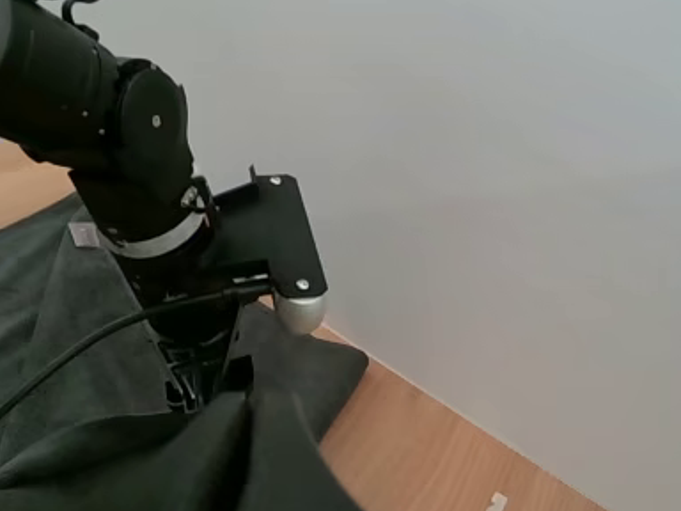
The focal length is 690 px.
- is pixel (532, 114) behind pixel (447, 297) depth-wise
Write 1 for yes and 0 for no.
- 0
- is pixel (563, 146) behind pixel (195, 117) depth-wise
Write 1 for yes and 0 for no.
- 0
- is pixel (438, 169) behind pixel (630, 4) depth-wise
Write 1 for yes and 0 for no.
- 1
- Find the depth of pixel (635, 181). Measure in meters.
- Around 0.495 metres.
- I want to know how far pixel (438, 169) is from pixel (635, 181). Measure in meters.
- Around 0.153 metres.
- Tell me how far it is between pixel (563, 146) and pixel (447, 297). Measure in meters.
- Around 0.176 metres.
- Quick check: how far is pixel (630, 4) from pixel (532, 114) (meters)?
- Around 0.100 metres.
